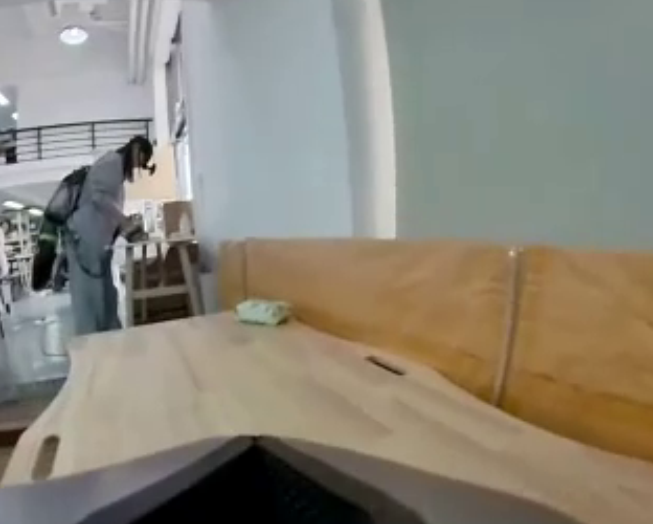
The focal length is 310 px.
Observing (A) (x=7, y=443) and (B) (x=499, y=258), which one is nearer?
(B) (x=499, y=258)

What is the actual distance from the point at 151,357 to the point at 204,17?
2.50 metres

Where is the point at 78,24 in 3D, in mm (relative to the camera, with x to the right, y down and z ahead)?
(-4289, -4601, 3940)

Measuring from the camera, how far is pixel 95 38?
175.95 inches

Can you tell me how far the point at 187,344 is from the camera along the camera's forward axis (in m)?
0.81

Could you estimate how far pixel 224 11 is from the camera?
1591 millimetres

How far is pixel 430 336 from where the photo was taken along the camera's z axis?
64.9 cm

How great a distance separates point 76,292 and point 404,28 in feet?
6.50

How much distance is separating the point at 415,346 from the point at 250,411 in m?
0.38

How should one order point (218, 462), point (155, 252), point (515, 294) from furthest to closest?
1. point (155, 252)
2. point (515, 294)
3. point (218, 462)

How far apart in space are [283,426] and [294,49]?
118.6cm

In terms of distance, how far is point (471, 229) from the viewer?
2.453 feet

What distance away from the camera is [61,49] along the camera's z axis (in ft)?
13.44

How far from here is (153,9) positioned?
3927 mm

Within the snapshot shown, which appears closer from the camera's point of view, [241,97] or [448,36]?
[448,36]

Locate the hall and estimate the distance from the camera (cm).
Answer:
[99,246], 154.6 cm

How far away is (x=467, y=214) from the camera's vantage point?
2.467 feet

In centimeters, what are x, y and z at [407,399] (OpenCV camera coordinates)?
(15.1, 24.2, 54.4)
